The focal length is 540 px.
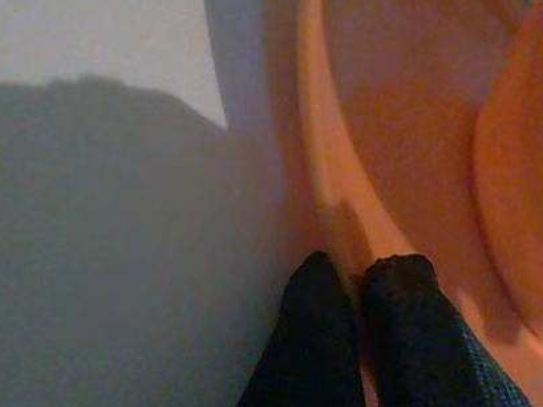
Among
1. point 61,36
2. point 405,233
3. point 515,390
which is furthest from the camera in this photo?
point 405,233

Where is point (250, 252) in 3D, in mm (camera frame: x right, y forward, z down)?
(-4, 94, 9)

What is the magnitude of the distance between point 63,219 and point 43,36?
0.028 meters

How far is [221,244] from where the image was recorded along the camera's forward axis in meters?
0.092

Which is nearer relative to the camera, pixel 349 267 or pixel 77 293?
pixel 77 293

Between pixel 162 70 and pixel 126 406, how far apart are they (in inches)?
2.15

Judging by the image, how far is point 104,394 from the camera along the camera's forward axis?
7.1cm

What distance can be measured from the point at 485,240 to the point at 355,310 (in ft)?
0.215

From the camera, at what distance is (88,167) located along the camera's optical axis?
8.1cm

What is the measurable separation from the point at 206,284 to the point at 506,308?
0.294 feet

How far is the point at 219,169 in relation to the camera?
3.81 inches

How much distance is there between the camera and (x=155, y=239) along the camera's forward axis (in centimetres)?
8.4

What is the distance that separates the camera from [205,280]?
0.286 feet

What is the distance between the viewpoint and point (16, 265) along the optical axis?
0.236 ft

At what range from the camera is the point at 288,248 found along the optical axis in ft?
0.324

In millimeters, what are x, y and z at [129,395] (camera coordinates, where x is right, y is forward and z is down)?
(-19, 73, 26)

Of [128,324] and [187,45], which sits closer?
[128,324]

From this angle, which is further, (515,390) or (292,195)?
(292,195)

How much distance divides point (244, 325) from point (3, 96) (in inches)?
1.90

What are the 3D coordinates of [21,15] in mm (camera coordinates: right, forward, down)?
(-36, 82, -27)

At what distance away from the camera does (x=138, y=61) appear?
0.302ft

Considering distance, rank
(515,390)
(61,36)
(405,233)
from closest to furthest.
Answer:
(515,390), (61,36), (405,233)
